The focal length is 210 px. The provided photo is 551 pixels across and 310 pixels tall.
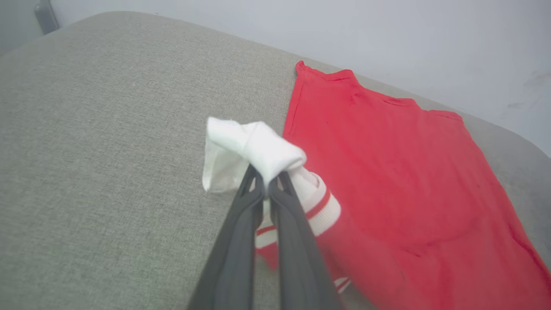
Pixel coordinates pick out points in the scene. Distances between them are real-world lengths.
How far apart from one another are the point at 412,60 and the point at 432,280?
23.62 inches

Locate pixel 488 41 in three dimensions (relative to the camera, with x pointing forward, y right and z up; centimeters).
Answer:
(52.4, 57.2, 28.2)

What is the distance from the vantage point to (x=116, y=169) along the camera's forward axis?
18.0cm

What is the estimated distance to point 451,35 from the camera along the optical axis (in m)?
0.527

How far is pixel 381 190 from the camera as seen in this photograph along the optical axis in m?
0.229

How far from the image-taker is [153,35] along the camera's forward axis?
344mm

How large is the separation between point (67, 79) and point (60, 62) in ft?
0.147

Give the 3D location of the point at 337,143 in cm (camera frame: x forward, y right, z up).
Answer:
(26.0, 7.9, 0.5)

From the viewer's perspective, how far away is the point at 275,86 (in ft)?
1.028

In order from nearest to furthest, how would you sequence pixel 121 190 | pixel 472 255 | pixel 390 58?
pixel 121 190 < pixel 472 255 < pixel 390 58

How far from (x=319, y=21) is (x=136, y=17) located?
1.373 ft

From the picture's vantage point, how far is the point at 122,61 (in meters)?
0.274

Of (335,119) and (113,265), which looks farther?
(335,119)

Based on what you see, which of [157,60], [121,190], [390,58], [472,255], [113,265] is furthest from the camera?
[390,58]

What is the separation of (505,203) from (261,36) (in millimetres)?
610

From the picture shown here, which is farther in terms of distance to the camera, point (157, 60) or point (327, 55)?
point (327, 55)

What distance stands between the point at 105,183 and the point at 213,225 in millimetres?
97

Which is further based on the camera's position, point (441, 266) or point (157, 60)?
point (157, 60)

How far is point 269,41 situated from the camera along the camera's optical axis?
592 millimetres

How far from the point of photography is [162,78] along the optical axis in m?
0.267

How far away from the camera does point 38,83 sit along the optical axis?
0.222 m

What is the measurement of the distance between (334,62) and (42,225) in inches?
25.95

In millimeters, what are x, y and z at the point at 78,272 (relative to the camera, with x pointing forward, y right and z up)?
(138, -135, -87)
